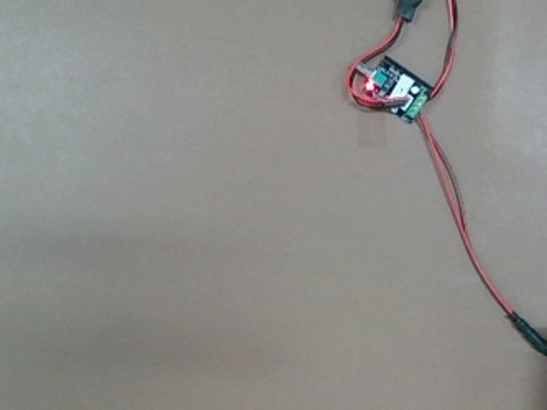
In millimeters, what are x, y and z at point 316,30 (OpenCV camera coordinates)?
(37, -143, 543)

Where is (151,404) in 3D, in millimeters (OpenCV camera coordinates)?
(-110, 183, 580)

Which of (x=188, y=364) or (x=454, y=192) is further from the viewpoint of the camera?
(x=188, y=364)

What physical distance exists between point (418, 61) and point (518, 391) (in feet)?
0.99

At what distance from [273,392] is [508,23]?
37.7 centimetres

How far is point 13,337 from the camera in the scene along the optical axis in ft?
1.94

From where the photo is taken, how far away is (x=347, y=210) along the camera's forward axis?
1.801 feet

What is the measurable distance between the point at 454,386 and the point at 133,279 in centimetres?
30.1

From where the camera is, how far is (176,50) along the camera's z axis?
55.8 centimetres

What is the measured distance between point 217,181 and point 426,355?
239 mm

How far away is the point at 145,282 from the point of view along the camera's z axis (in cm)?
57.4

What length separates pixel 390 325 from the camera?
55.0cm

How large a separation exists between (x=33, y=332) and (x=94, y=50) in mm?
253

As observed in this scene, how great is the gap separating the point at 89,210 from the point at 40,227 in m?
0.05

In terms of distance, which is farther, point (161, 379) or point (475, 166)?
point (161, 379)

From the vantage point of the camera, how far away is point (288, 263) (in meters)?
0.56

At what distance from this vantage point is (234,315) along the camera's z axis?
56.6cm

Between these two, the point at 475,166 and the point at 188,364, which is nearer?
the point at 475,166

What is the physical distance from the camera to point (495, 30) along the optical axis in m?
0.53

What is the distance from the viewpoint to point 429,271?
1.782 ft

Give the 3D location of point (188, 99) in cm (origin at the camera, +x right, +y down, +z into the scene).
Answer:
(-7.0, -8.8, 56.0)
